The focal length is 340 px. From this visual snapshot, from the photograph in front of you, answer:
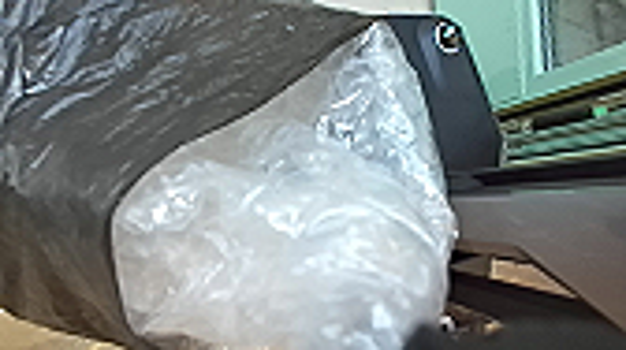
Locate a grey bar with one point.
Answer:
[549, 225]

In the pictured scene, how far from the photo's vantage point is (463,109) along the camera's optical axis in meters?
0.590

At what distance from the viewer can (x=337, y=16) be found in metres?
0.192

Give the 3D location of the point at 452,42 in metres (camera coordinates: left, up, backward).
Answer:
(-0.251, 0.238, -0.606)

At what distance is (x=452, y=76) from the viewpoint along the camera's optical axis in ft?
1.960

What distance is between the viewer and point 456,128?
574 mm

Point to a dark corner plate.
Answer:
(467,121)

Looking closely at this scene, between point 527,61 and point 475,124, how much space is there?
342 mm

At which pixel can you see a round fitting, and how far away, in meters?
(449, 35), 0.605 meters

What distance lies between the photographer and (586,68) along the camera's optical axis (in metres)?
0.686

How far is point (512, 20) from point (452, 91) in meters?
0.404

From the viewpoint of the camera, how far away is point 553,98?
73.2cm

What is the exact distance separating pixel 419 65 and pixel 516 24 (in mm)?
435

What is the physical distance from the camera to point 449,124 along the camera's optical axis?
570mm

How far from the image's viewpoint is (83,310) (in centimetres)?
21.5

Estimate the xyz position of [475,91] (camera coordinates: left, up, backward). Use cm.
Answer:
(-29.2, 15.2, -60.8)
